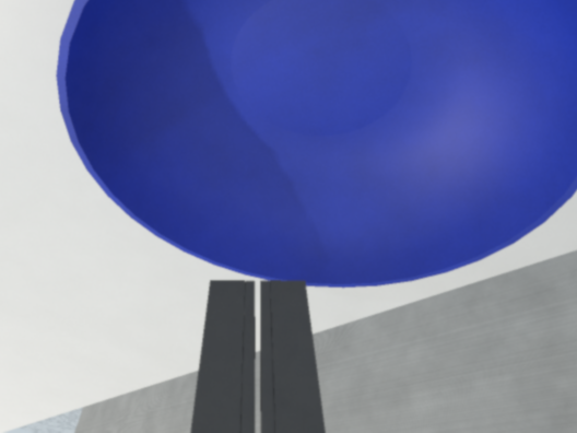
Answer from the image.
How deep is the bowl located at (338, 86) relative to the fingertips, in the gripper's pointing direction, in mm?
123 millimeters

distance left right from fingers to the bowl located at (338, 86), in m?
right: 0.033 meters

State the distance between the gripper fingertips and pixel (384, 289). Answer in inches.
9.5 inches

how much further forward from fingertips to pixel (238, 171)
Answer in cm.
13.5 centimeters

